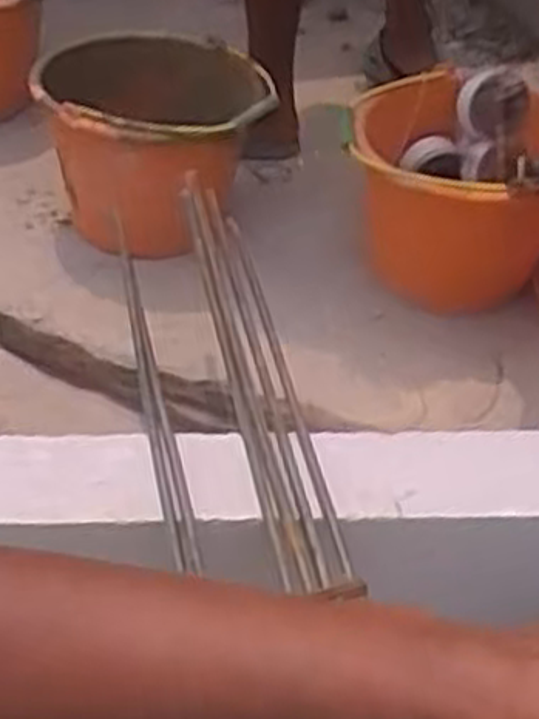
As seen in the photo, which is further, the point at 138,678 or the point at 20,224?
the point at 20,224

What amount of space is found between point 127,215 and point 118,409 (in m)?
0.392

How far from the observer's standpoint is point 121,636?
1.173 ft

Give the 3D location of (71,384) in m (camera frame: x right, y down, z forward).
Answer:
(-0.263, 0.034, 1.446)

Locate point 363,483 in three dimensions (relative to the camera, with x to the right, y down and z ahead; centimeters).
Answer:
(8.3, 11.1, 97.9)

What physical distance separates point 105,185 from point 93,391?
1.193ft

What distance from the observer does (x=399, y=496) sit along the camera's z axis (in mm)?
971

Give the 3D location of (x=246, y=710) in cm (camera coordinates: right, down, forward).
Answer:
(-0.8, 11.5, 35.6)

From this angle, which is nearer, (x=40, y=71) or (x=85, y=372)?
(x=85, y=372)

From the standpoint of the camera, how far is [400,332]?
155.1 cm

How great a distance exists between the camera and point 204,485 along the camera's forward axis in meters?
1.034

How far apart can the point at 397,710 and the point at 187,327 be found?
1209 mm

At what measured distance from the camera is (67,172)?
5.532 ft

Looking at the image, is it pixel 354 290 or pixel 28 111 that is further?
pixel 28 111

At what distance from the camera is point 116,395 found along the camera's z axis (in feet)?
4.615

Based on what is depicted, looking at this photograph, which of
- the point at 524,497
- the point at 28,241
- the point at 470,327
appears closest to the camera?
the point at 524,497

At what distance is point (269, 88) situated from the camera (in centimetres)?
157.2

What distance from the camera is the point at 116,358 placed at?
151.1cm

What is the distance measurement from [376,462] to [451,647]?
0.642m

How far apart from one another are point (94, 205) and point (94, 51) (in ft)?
0.832

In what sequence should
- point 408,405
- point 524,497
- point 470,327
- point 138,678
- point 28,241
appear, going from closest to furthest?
point 138,678 → point 524,497 → point 408,405 → point 470,327 → point 28,241

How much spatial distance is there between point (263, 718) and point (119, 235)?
140.5cm

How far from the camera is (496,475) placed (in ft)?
3.278
